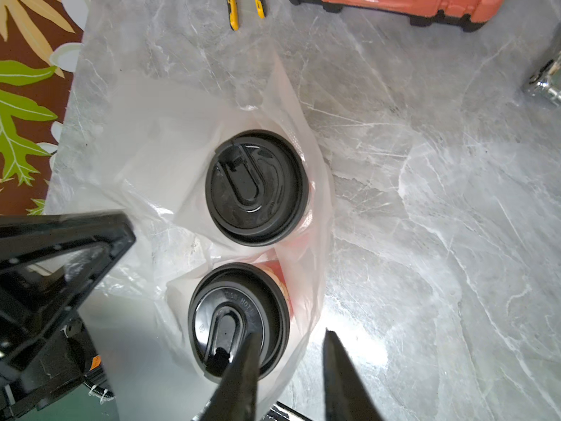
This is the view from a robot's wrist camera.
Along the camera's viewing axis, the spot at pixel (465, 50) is 12 inches out.
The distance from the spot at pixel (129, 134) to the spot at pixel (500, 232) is 23 inches.
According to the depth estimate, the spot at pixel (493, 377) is 12 inches from the camera.
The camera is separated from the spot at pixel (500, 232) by 11 inches.
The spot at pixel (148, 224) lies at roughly 17 inches from the camera.
